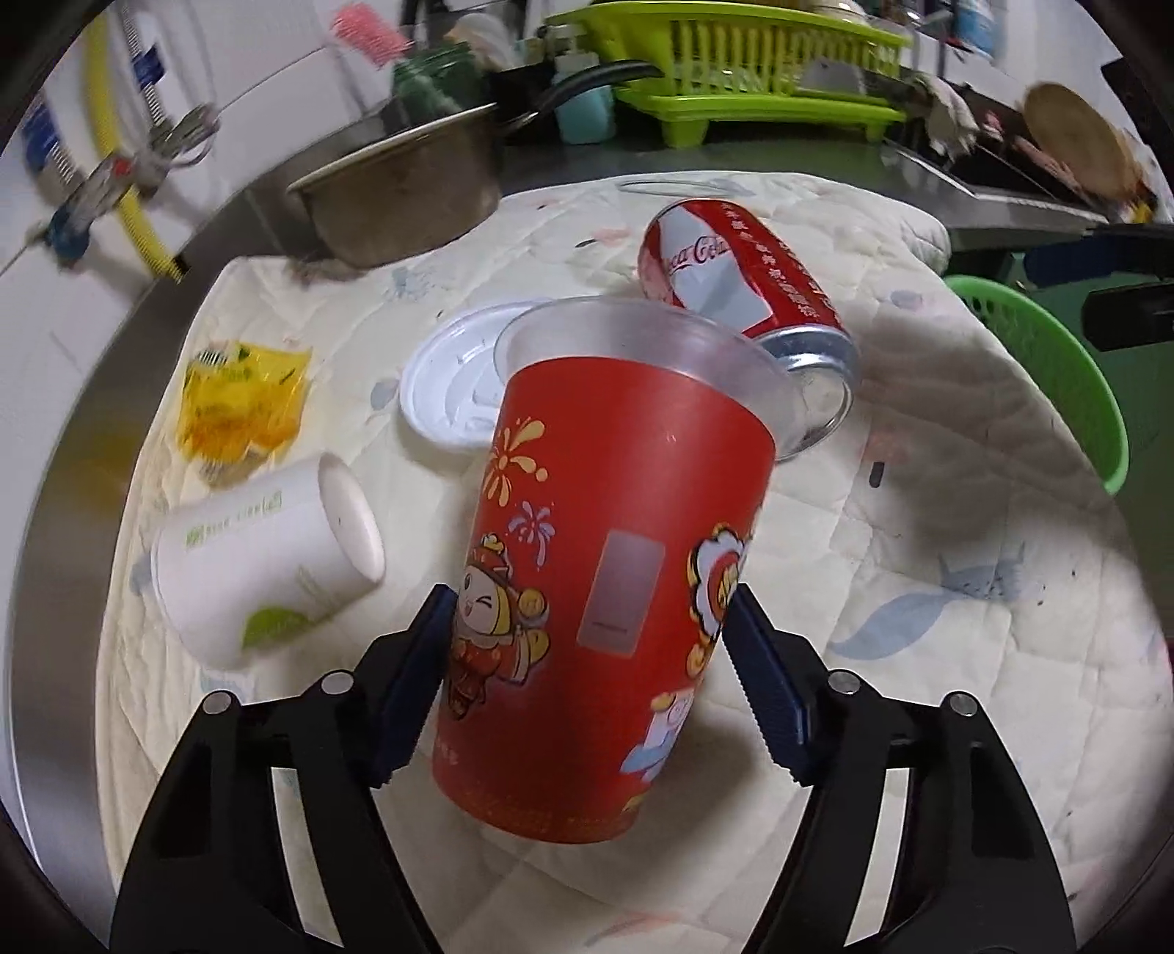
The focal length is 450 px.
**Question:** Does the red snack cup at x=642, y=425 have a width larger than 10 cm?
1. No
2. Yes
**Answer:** 1.

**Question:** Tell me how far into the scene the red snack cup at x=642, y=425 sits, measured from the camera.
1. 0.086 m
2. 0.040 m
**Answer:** 1.

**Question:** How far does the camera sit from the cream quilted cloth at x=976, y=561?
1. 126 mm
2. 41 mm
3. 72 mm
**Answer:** 1.

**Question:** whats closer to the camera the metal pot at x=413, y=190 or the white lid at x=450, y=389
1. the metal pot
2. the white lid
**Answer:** 2.

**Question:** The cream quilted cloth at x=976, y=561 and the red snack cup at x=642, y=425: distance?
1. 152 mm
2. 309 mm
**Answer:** 1.

